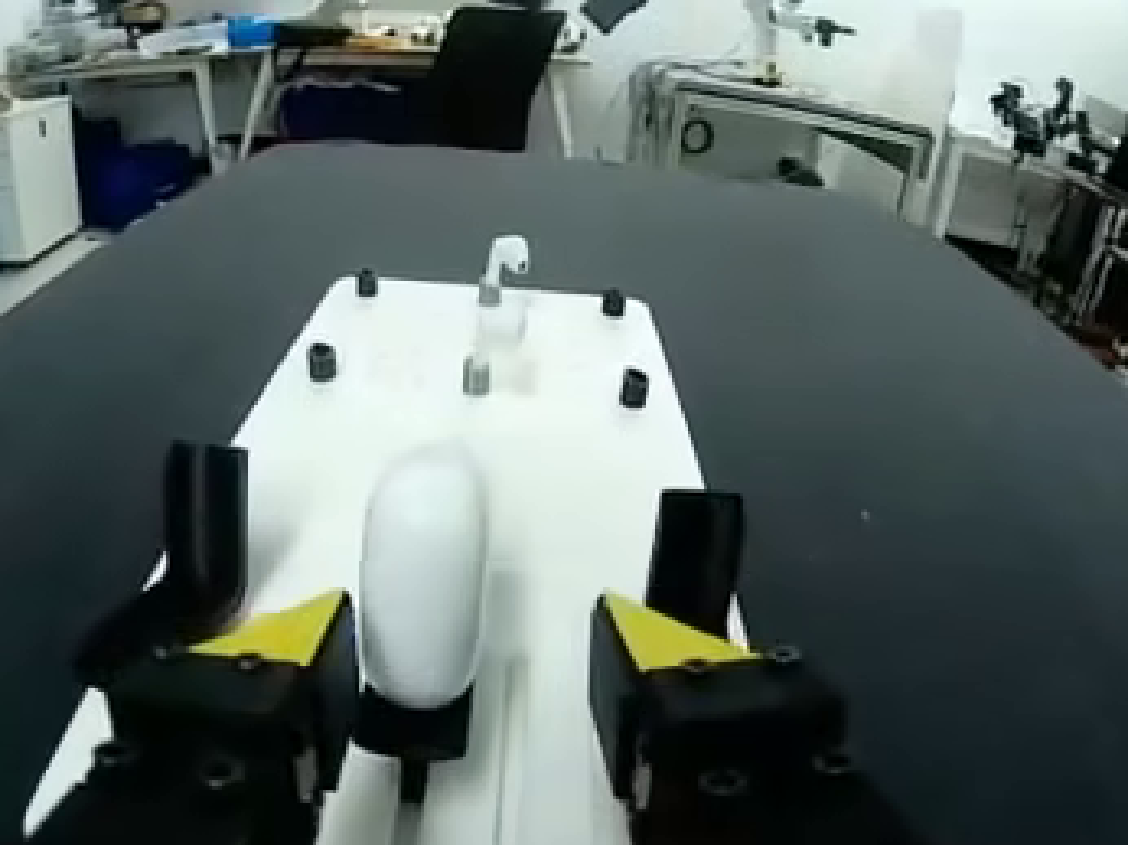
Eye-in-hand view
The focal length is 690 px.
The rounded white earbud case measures 2.3 centimetres across.
